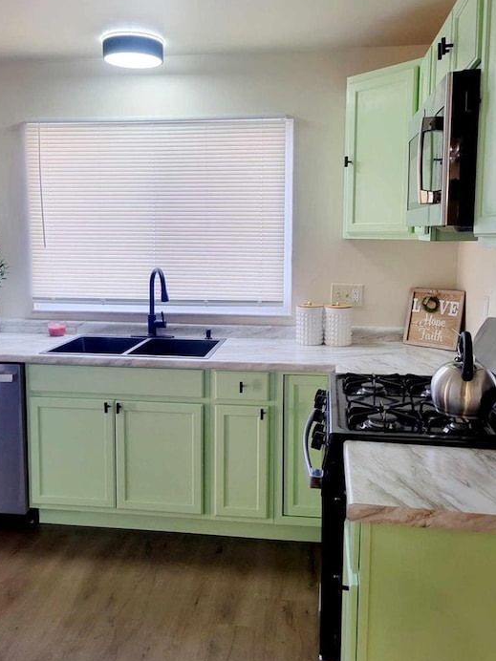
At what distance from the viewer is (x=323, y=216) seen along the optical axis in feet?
9.68

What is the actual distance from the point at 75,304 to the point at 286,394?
1419mm

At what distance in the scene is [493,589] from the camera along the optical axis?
1.20m

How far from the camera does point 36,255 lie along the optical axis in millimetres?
3175

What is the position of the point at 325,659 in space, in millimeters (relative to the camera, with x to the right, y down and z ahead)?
(230, 981, 1750)

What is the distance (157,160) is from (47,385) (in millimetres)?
1316

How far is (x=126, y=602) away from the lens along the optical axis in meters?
2.27

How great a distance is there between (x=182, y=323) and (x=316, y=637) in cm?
166

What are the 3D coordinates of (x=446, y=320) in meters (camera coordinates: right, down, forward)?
(0.97, -0.05, 2.79)

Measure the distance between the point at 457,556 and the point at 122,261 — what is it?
7.83 feet

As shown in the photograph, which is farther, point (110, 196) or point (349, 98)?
point (110, 196)

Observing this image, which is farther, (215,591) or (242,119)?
(242,119)

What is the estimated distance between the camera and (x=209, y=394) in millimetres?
2550

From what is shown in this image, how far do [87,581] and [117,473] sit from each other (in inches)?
18.1

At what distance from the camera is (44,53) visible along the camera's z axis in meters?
2.86

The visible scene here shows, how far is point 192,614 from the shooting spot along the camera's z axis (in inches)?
86.8

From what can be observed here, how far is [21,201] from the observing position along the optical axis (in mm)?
3125

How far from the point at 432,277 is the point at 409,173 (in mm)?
862

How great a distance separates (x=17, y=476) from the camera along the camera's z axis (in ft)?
8.80

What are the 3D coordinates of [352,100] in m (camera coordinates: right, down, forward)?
(0.48, -1.06, 2.57)
